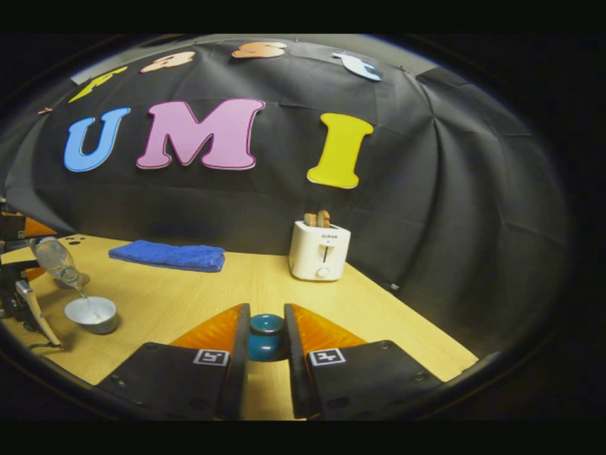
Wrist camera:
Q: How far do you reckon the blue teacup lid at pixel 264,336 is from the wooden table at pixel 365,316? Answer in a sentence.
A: Going straight from the blue teacup lid at pixel 264,336 to the wooden table at pixel 365,316 covers 286 mm.
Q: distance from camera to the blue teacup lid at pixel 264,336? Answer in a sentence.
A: The depth of the blue teacup lid at pixel 264,336 is 110 mm.
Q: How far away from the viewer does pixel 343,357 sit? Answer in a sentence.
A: From the viewpoint of this photo, pixel 343,357 is 66 mm away.
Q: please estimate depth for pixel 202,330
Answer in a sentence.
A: Pixel 202,330 has a depth from the camera of 89 mm.
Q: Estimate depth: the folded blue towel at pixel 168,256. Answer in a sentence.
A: The folded blue towel at pixel 168,256 appears at a camera distance of 468 mm.
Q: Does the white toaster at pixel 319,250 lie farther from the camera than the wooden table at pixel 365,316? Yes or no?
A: Yes
